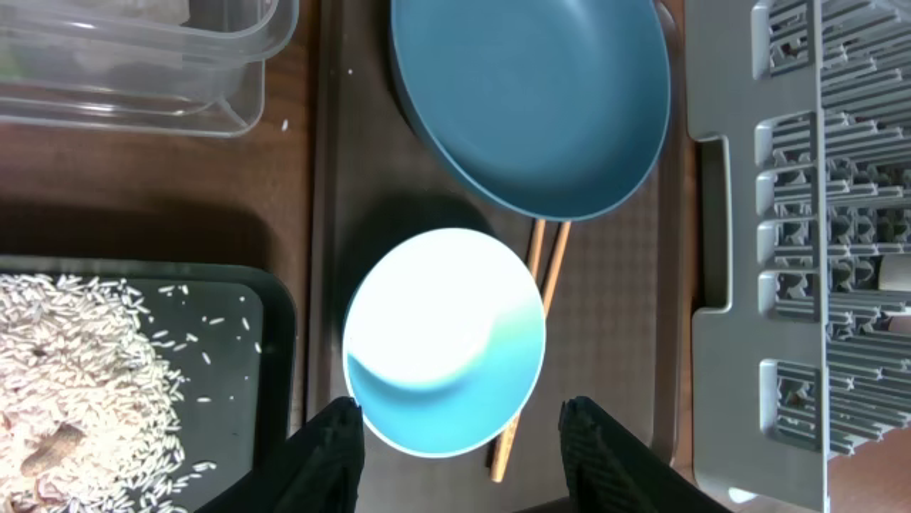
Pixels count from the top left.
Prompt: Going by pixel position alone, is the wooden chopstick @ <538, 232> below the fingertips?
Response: No.

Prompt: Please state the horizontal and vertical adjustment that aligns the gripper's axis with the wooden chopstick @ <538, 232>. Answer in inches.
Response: In the tool frame, pointing the fingers straight at the wooden chopstick @ <538, 232> calls for a shift of 2.2 inches to the right and 2.1 inches down.

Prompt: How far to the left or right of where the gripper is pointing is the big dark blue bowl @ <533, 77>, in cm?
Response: 5.1 centimeters to the right.

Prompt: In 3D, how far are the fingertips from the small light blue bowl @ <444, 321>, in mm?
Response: 191 millimeters.

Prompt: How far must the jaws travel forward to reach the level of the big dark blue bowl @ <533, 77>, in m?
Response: Approximately 0.272 meters.

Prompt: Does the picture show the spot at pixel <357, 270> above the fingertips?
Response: Yes.

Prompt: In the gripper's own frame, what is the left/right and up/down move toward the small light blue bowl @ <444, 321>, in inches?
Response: Shift 0.3 inches to the left and 3.5 inches down.

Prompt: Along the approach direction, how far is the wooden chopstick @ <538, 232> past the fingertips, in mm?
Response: Still 226 millimeters.

